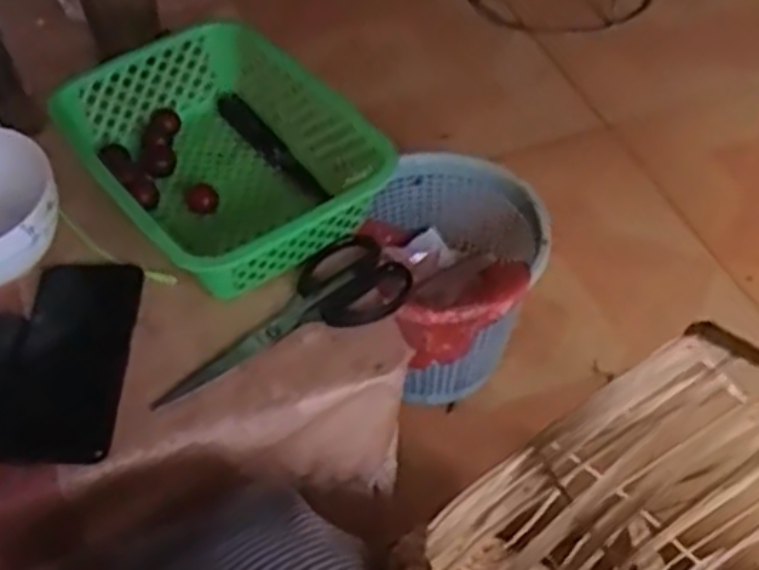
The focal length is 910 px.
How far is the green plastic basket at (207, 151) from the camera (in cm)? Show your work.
Edges: (100, 63), (301, 265)
Real size parallel to the image plane ≈ 21.9 cm
Apparent size = √((301 − 100)² + (265 − 63)²) = 285 px
Distance from the camera = focal length × real size / apparent size = 910 × 21.9 / 285 = 69.9 cm
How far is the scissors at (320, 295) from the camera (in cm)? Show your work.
Edges: (154, 402), (406, 300)
Real size parallel to the image plane ≈ 18.8 cm
Apparent size = √((406 − 154)² + (402 − 300)²) = 272 px
Distance from the camera = focal length × real size / apparent size = 910 × 18.8 / 272 = 62.9 cm
